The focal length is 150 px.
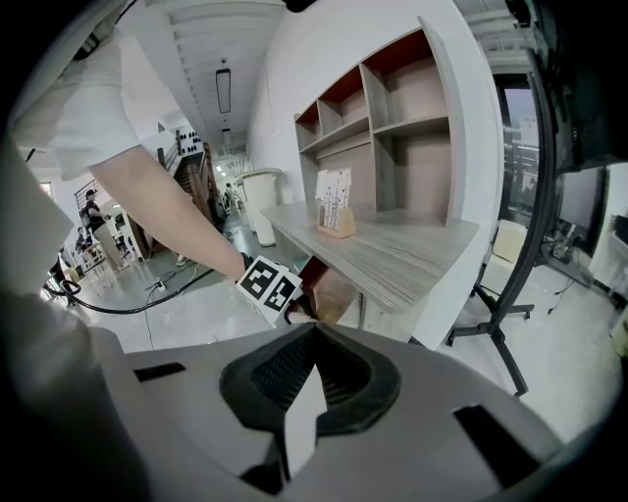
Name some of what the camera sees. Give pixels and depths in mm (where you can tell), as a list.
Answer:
- card stand (336, 206): 326 mm
- shelves (392, 107)

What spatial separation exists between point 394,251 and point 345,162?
0.686 m

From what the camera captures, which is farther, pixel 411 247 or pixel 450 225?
pixel 450 225

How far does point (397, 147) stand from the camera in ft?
1.479

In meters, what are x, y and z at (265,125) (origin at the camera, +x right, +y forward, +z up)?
(-0.742, 1.726, 1.824)

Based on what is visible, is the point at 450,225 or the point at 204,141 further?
the point at 204,141

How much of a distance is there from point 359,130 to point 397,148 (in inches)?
7.51

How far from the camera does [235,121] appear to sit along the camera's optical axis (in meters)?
2.628

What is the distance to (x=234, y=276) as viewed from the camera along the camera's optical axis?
0.251 m

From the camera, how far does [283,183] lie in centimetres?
178.3

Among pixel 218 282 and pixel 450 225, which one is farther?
pixel 218 282

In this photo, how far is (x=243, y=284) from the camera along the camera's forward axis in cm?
22.1

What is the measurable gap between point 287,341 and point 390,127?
545 mm

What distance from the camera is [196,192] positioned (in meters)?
2.050

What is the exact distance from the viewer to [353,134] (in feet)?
1.890

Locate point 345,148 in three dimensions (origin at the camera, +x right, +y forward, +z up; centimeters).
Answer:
(15.4, 67.6, 52.6)

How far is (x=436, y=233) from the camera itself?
0.279m

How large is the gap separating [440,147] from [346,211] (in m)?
0.404
